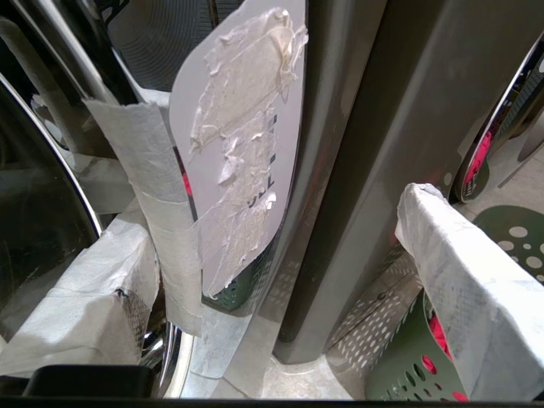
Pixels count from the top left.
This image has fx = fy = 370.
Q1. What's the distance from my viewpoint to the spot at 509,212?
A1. 49.1 centimeters or so.

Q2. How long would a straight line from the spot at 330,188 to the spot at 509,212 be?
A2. Straight line: 35.4 centimeters.

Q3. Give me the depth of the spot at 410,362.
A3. Around 38.1 centimeters.

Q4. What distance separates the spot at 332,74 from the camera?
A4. Roughly 18.7 centimeters.

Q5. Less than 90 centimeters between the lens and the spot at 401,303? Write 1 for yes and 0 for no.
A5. 1

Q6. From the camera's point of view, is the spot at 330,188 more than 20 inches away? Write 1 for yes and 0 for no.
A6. 0

